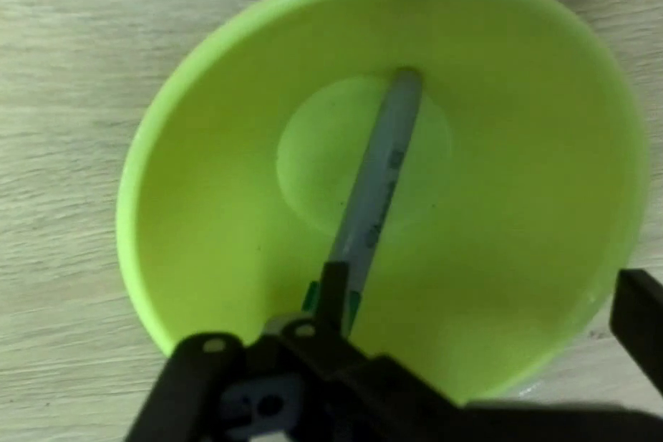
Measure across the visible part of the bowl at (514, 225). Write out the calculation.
Real span ≈ 15.5 cm
Opposite edges: (136, 132), (641, 217)
Span in pixels = sqrt((641 - 136)^2 + (217 - 132)^2) = 512 px
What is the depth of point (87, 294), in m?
0.245
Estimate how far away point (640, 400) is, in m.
0.367
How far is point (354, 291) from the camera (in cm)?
17.5
